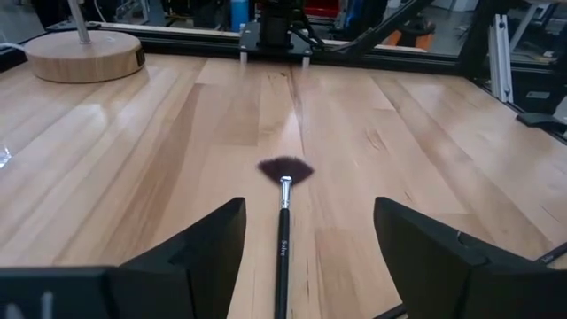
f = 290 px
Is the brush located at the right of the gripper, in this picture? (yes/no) no
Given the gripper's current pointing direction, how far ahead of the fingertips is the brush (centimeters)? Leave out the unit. 14.8
